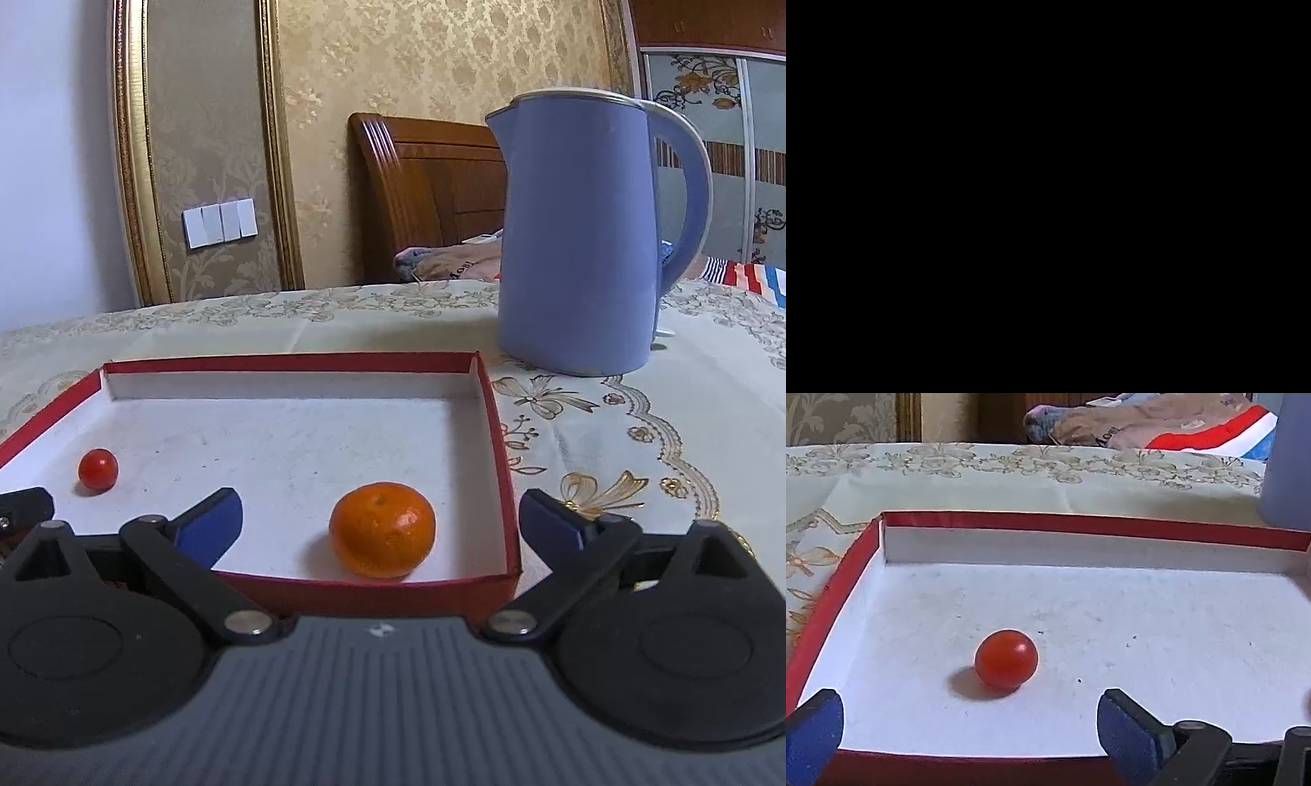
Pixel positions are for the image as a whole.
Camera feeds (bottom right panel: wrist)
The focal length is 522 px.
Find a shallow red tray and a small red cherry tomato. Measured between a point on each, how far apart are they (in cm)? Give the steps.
Shallow red tray: at (828, 614), depth ≈ 23.4 cm
Small red cherry tomato: at (1006, 659), depth ≈ 22.2 cm
Offset across the image ≈ 8.3 cm
Depth offset = 23.4 - 22.2 = 1.2 cm
Straight-line distance = √(offset across the image² + depth offset²) = √(8.3² + 1.2²) = 8.4 cm
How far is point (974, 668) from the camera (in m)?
0.243
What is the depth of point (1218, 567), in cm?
33.0
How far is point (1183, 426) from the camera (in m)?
1.186
